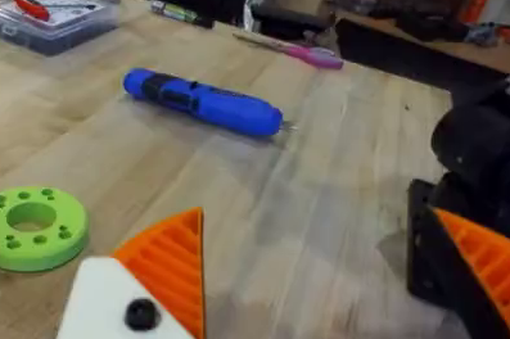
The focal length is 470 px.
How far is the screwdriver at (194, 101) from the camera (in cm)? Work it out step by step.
True size ≈ 21.0 cm
Edge pixels: (124, 83), (283, 124)
Apparent size = √((283 − 124)² + (124 − 83)²) = 164 px
Depth = focal length × true size ÷ apparent size = 470 × 21.0 ÷ 164 = 60.2 cm
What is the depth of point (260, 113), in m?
0.568
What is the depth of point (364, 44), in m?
1.792
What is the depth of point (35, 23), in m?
0.671
